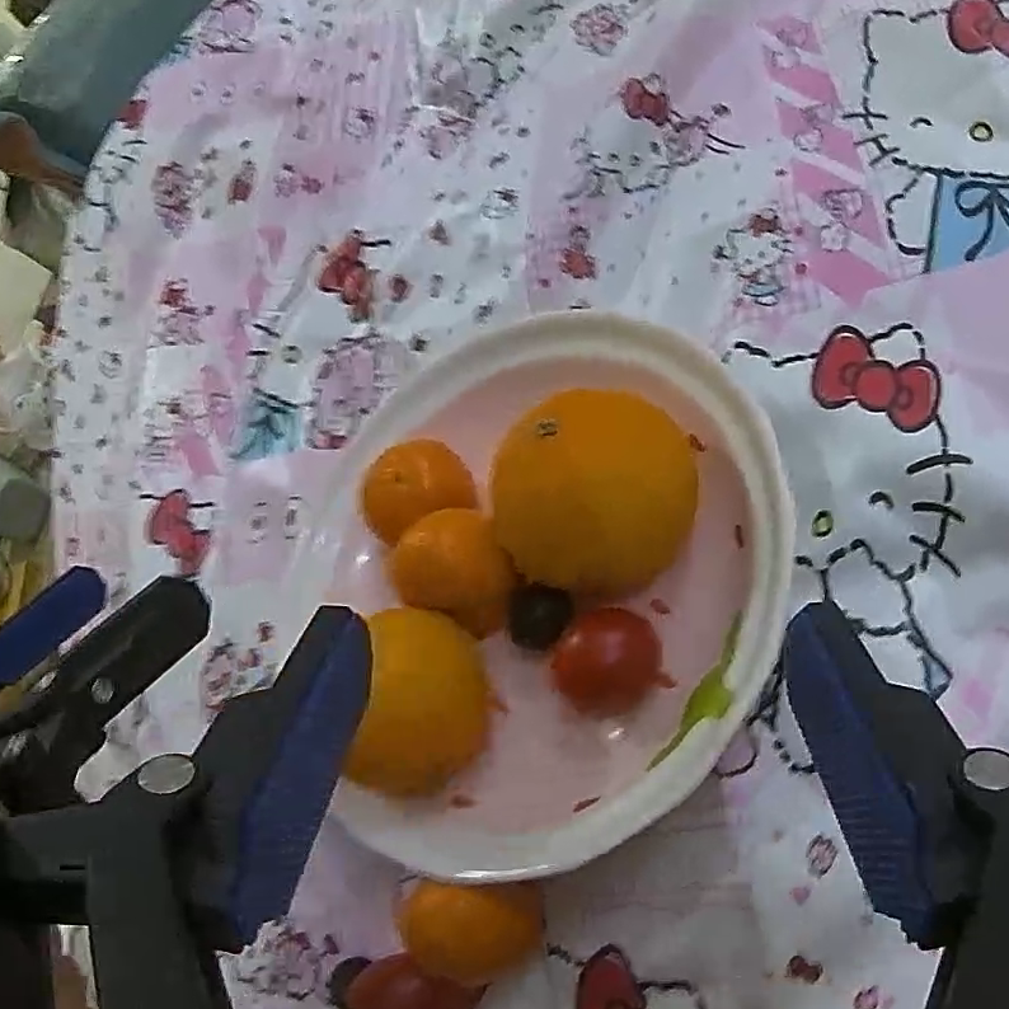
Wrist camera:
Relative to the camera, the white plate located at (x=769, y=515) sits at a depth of 9 inches.
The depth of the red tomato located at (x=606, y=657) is 9 inches.
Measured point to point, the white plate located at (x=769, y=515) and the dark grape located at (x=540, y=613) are 3 inches apart.
